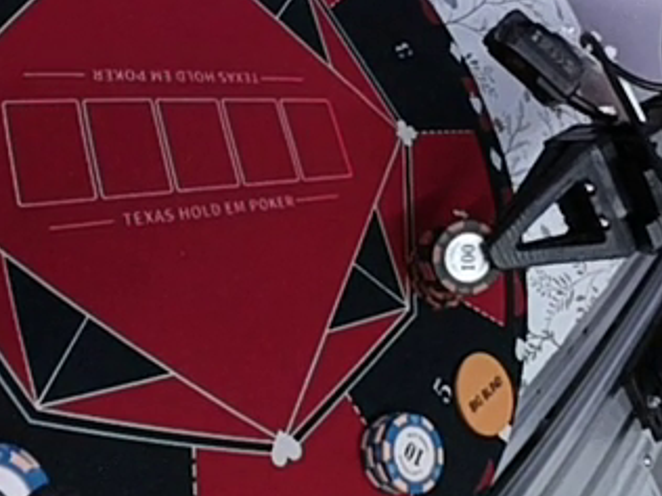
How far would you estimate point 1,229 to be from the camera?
255mm

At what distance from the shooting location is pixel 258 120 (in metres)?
0.354

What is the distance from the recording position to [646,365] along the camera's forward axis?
52.4cm

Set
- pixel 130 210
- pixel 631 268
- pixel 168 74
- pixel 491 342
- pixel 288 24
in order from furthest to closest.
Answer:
pixel 631 268
pixel 491 342
pixel 288 24
pixel 168 74
pixel 130 210

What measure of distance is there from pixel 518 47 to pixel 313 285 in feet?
0.521

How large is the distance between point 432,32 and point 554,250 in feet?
0.645

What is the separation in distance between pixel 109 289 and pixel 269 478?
0.104 metres

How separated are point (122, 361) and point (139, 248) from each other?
0.049 m

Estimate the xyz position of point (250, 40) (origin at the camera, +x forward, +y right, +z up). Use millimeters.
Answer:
(367, -44, 109)

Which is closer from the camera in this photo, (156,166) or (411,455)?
(156,166)

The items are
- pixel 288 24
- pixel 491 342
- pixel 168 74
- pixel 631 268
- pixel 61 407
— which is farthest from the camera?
pixel 631 268

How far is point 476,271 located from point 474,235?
21 mm

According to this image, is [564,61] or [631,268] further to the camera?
[631,268]

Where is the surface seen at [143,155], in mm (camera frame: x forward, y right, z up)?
(306, -83, 40)

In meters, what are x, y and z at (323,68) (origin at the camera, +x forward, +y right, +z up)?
(0.398, -0.005, 0.102)

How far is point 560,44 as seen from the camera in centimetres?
34.7

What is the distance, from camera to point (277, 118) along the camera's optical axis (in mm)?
363

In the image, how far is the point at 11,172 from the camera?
26.4 cm

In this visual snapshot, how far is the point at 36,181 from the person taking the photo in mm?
270

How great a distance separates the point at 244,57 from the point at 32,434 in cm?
21.6

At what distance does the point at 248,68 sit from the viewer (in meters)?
0.360

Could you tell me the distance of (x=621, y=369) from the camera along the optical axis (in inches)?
19.98
